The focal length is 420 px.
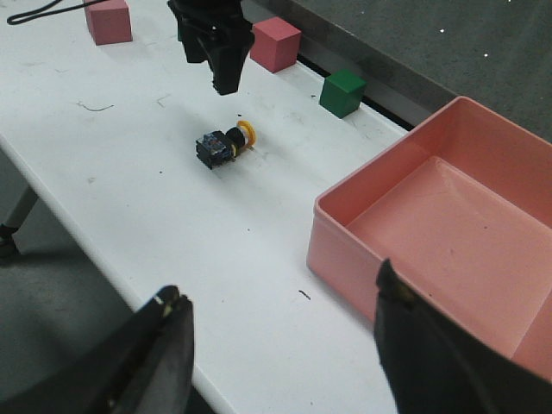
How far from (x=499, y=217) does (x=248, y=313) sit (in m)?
0.362

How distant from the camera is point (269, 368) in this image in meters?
0.394

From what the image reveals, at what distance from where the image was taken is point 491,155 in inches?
22.52

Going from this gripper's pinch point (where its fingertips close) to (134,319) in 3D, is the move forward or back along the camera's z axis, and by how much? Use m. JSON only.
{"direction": "back", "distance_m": 0.024}

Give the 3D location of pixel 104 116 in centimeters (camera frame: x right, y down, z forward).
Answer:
(-23.4, -11.2, 59.3)

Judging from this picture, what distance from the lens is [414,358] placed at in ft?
0.287

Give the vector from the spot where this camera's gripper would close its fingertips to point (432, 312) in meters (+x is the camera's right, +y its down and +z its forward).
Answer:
(0.031, -0.007, -0.026)

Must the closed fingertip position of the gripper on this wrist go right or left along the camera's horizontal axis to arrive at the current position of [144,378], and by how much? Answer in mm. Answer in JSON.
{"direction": "left", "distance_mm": 28}

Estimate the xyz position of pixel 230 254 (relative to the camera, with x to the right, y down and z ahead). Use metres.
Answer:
(-0.048, 0.064, 0.473)

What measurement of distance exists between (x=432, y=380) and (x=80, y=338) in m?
1.202

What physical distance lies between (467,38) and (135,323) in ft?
2.514

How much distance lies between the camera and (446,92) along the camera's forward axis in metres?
0.591

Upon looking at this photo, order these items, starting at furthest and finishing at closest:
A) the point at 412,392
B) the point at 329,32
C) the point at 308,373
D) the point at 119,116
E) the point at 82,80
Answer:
the point at 329,32
the point at 82,80
the point at 119,116
the point at 308,373
the point at 412,392

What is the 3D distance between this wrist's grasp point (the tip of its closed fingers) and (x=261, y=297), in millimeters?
333

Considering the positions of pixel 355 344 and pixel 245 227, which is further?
pixel 245 227

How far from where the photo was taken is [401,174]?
565mm

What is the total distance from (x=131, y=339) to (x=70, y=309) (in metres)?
1.224

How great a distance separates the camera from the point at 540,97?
0.611 metres

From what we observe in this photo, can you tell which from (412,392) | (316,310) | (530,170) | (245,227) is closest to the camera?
(412,392)

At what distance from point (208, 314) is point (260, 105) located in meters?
0.358

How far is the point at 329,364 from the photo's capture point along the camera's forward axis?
1.328 ft

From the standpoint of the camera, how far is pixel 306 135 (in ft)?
2.074

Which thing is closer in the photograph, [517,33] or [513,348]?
[513,348]

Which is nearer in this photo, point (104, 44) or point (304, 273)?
point (304, 273)

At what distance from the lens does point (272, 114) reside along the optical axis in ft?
2.146

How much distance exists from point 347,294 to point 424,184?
0.752ft

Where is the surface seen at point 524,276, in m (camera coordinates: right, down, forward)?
(0.296, 0.094, 0.505)
